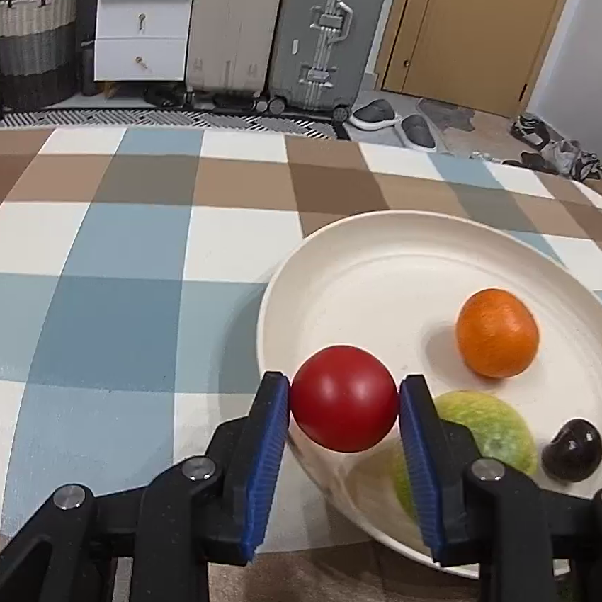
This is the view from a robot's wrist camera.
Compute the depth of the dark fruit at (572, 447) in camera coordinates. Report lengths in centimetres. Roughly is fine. ~15 cm
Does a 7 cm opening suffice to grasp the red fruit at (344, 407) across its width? yes
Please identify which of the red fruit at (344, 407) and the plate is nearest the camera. the red fruit
